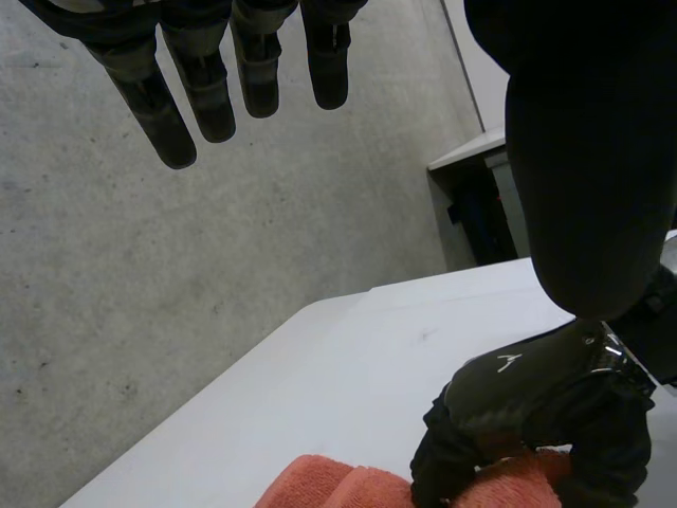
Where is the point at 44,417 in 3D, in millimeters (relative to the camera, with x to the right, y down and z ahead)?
(-380, 206, 530)

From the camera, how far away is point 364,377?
1.719 feet

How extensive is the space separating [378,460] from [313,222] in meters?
0.747

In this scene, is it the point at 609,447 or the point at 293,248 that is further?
the point at 293,248

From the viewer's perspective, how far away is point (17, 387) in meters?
0.515

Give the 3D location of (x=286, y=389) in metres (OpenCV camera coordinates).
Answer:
(-0.074, 0.184, 0.578)

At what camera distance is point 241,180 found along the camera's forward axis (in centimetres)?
88.9

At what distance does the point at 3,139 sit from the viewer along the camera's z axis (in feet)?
1.825

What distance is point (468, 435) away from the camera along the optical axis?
0.217m

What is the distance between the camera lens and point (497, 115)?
2.244m

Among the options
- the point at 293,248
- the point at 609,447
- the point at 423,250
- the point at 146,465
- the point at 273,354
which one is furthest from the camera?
the point at 423,250

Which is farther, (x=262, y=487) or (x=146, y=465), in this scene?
(x=146, y=465)

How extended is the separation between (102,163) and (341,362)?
0.489 meters

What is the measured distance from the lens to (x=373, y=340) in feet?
2.029

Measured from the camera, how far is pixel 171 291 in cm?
70.9

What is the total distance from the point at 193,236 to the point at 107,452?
0.368 metres

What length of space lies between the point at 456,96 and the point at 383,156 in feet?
3.740

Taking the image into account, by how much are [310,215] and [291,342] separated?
0.394 metres

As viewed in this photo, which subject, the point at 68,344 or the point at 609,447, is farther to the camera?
the point at 68,344

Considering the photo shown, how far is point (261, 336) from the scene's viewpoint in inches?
33.39

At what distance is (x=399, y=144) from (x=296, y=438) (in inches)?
51.03

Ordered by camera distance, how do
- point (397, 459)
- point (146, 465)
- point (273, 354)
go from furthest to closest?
point (273, 354), point (146, 465), point (397, 459)

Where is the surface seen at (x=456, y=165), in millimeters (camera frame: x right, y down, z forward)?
(517, -407, 1833)
